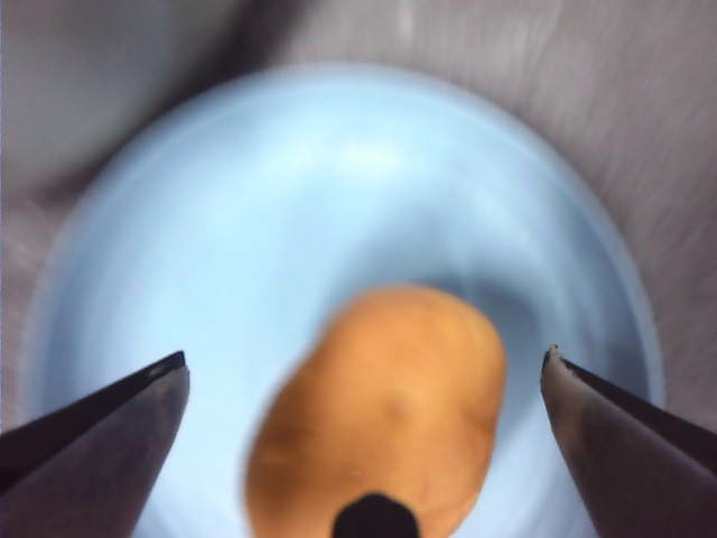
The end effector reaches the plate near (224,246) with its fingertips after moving 5.3 centimeters to the left, 1.2 centimeters up and 6.4 centimeters forward.
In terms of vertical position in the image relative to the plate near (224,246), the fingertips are further down.
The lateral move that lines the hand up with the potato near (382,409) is 0.4 centimeters to the right.
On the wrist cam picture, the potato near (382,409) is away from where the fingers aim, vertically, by 0.1 centimeters down.
